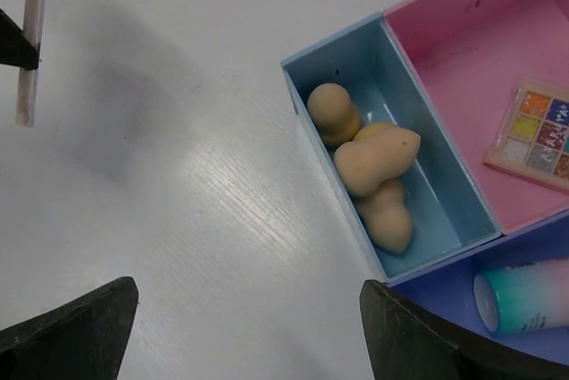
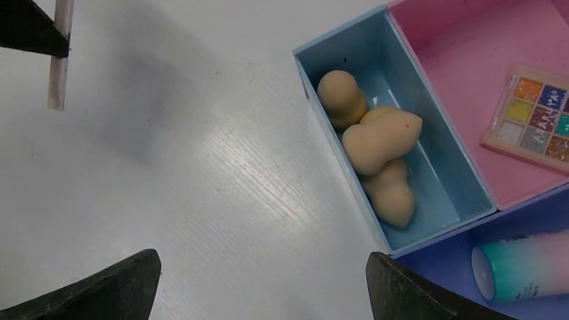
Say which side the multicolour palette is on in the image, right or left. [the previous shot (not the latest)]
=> right
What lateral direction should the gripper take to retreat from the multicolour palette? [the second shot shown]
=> left
